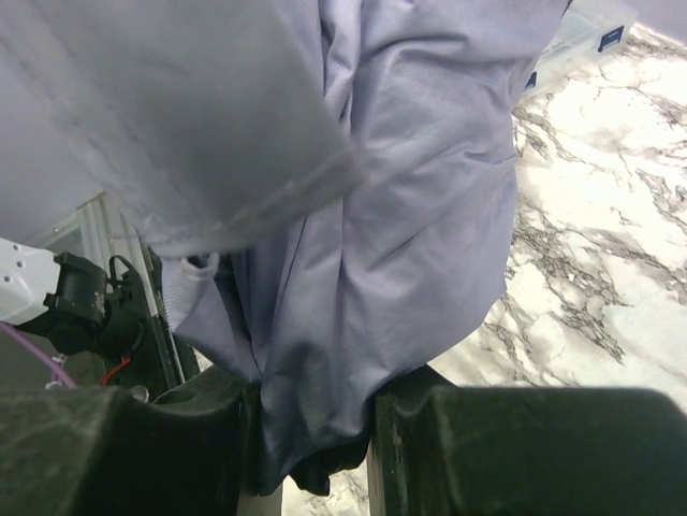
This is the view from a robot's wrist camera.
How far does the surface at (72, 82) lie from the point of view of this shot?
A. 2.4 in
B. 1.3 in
A. 2.4 in
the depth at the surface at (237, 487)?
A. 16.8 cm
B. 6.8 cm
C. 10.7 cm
B. 6.8 cm
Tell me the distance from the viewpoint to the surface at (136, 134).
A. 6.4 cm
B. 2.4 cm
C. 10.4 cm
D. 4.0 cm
A. 6.4 cm
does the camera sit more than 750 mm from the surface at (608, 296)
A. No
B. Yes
A. No
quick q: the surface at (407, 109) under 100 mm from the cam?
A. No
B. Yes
B. Yes
